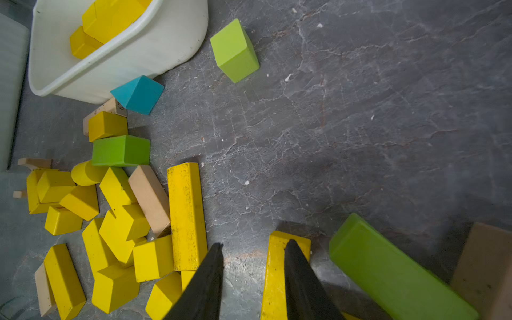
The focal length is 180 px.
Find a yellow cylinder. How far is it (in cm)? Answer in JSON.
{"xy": [88, 175], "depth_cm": 21.9}
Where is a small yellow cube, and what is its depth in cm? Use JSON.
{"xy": [153, 261], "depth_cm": 15.9}
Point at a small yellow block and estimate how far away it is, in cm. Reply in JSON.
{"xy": [64, 282], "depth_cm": 23.3}
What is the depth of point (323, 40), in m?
0.152
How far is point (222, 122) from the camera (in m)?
0.183
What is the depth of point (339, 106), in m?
0.142
